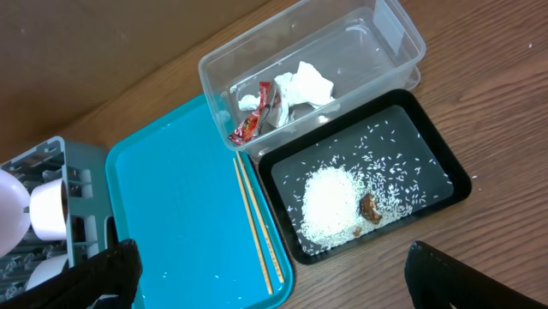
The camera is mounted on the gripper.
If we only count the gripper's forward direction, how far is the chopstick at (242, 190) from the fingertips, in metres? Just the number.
0.356

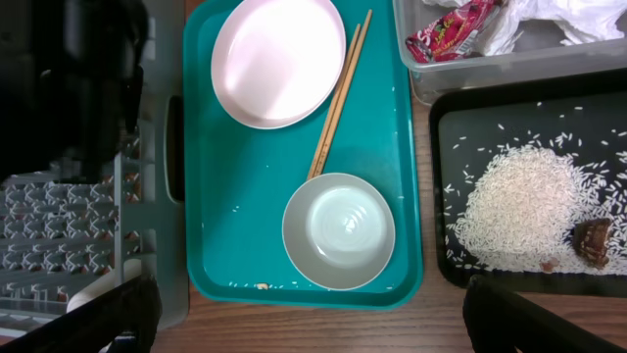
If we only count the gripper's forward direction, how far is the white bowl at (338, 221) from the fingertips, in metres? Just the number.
0.243

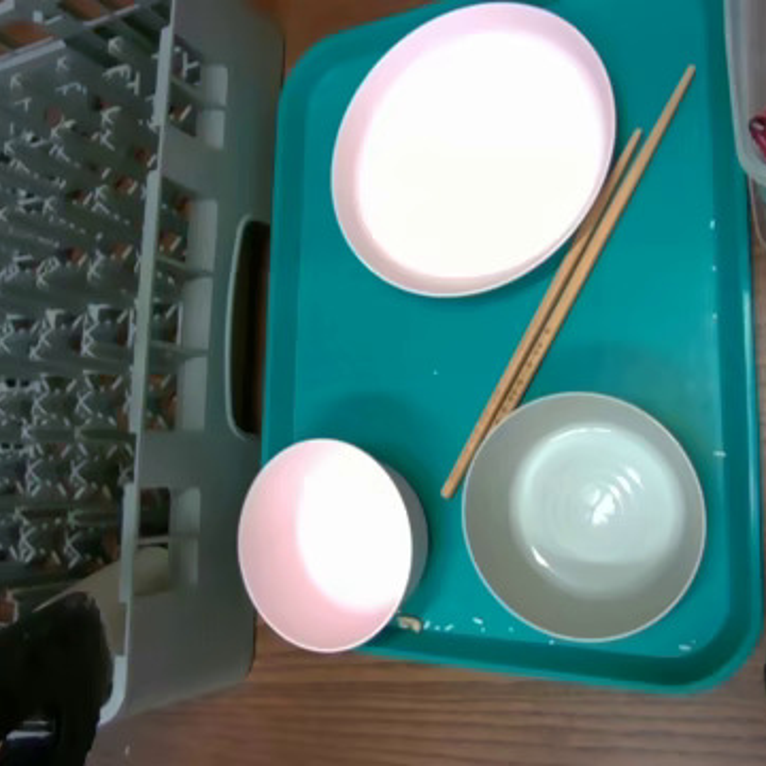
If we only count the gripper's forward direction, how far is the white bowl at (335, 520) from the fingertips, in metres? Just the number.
0.294

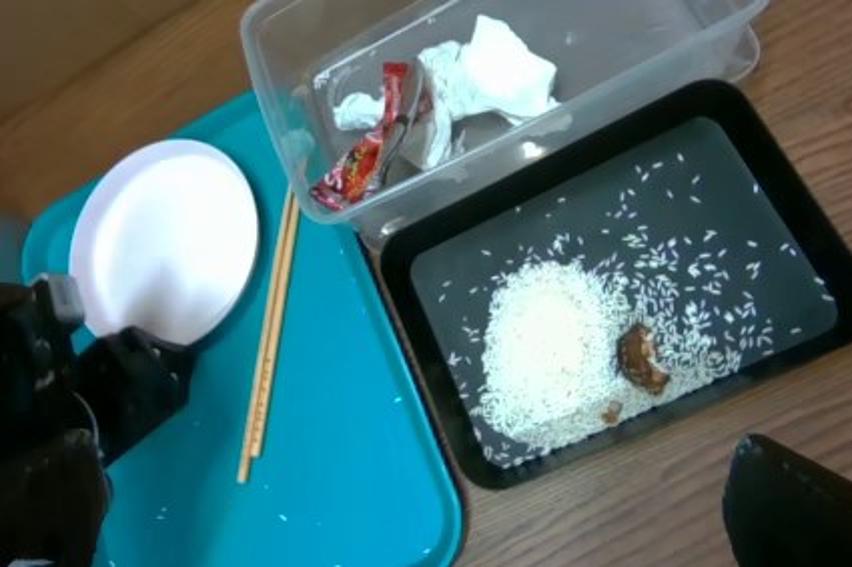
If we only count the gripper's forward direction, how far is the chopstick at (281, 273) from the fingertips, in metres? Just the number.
0.392

